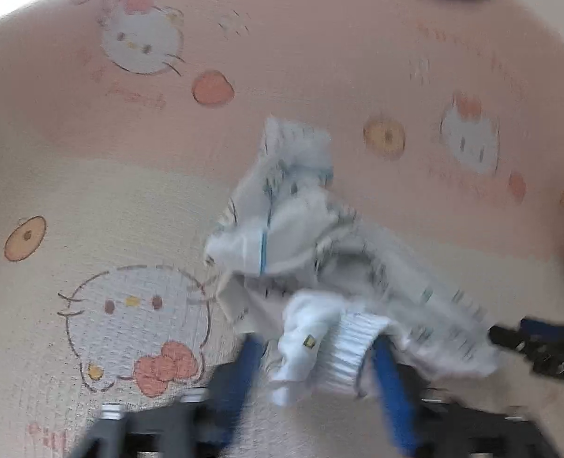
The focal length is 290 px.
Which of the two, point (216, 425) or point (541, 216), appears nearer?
point (216, 425)

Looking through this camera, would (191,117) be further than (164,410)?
Yes

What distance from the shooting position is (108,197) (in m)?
0.27

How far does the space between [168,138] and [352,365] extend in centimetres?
34.3

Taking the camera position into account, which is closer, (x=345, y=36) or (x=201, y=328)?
(x=201, y=328)

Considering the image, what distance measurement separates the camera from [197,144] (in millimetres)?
343

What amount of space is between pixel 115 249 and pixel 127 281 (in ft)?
0.12

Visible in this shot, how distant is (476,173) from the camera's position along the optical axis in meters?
0.42

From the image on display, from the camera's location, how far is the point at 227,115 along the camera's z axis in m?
0.38

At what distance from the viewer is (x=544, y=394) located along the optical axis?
207mm

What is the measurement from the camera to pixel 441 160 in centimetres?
40.6

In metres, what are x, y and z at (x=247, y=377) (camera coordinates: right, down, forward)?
(-0.013, 0.050, 0.089)

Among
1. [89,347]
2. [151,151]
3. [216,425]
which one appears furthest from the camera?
[151,151]

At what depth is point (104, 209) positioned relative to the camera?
255 mm

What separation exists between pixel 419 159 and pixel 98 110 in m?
0.48

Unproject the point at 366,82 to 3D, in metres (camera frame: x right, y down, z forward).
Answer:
(0.121, -0.229, 0.391)

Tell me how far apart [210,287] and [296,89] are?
1.036ft

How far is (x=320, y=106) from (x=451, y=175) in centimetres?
23.4

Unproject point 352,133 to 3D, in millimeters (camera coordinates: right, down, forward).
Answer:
(98, -139, 394)

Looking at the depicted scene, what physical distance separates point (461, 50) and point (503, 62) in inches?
3.87

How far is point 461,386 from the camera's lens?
0.659ft

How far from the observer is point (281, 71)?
394mm

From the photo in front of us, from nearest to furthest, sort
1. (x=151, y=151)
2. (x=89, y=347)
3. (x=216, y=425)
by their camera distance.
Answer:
(x=216, y=425)
(x=89, y=347)
(x=151, y=151)
